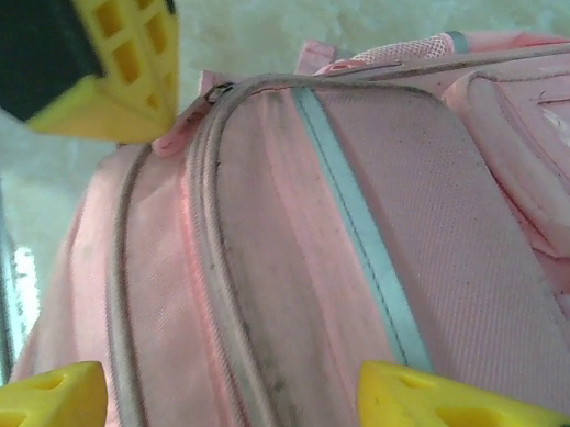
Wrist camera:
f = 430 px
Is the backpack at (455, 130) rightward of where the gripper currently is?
yes

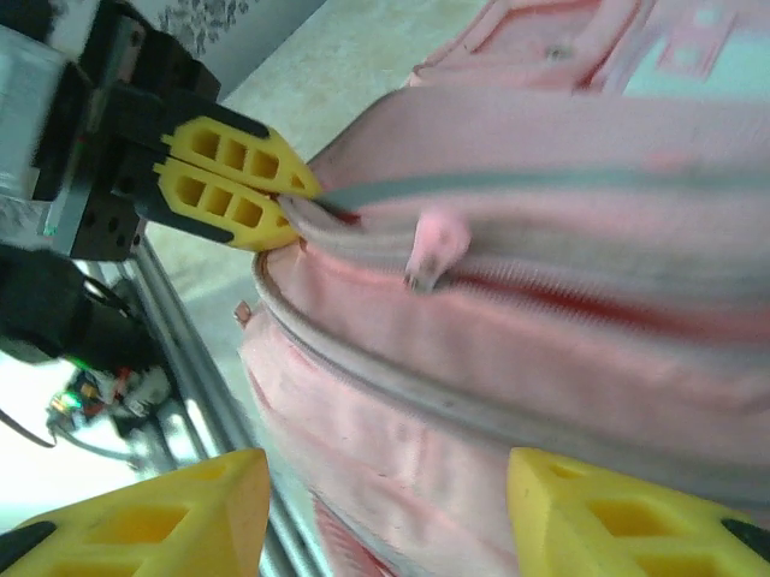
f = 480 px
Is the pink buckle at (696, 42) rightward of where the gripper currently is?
yes

